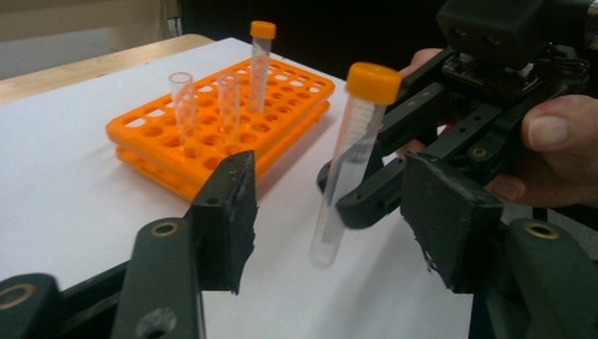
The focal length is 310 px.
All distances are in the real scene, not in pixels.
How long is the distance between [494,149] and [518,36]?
1.83 inches

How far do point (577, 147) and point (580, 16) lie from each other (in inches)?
2.22

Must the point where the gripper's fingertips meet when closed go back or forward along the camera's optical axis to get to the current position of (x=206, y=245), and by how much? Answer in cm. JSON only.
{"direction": "back", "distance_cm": 4.0}

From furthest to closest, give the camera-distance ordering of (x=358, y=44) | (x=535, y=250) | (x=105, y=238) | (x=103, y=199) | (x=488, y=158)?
(x=358, y=44) > (x=103, y=199) > (x=105, y=238) > (x=488, y=158) > (x=535, y=250)

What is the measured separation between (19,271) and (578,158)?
34.5 cm

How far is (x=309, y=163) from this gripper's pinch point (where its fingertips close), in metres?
0.230

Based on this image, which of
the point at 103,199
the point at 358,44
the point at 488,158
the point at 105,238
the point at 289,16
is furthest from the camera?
the point at 289,16

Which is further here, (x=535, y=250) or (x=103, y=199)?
(x=103, y=199)

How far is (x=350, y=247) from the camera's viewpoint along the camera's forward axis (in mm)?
263

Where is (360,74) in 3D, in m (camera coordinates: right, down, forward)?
(0.025, -0.038, 0.122)

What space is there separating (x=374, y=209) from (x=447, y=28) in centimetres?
9.7

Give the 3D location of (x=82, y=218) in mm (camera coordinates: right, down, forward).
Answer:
(-173, 39, 243)

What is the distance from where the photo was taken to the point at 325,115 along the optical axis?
0.425m

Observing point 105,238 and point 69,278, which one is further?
point 105,238

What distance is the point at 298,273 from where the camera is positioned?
0.237 metres

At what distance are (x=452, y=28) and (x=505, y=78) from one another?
0.035 metres

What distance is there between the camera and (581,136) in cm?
12.9

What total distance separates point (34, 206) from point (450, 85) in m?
0.315

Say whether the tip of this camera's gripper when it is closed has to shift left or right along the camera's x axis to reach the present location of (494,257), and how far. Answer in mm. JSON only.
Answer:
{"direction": "right", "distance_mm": 35}

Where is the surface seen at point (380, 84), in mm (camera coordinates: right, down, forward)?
(32, -34, 120)

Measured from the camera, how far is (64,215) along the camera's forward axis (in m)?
0.242

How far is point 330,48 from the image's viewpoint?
3.819ft

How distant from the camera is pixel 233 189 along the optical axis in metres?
0.078

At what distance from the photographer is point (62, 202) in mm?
251

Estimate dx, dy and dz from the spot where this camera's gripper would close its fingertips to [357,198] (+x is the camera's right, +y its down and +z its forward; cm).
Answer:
(1.8, 1.2, 3.2)

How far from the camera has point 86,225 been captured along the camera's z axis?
0.784ft

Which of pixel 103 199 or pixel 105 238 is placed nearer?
pixel 105 238
